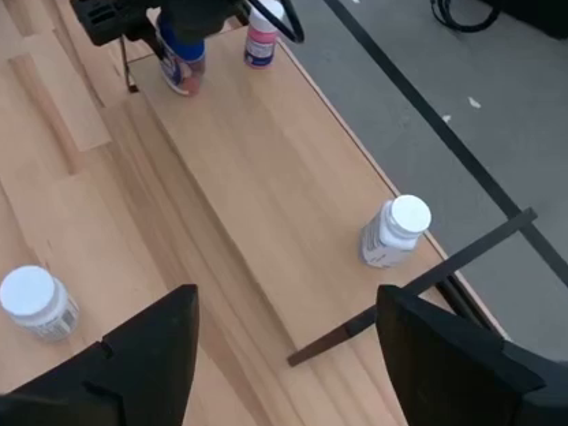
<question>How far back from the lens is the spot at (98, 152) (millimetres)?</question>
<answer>The depth is 525 millimetres.</answer>
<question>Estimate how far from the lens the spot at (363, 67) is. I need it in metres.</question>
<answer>That's 1.898 metres.</answer>
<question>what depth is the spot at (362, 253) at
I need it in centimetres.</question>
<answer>It's roughly 48.1 centimetres from the lens.</answer>
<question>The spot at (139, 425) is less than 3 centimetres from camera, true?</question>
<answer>no</answer>
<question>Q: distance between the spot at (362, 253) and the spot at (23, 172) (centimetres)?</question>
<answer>That's roughly 39.6 centimetres.</answer>
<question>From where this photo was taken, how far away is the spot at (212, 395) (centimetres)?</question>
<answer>43.1 centimetres.</answer>
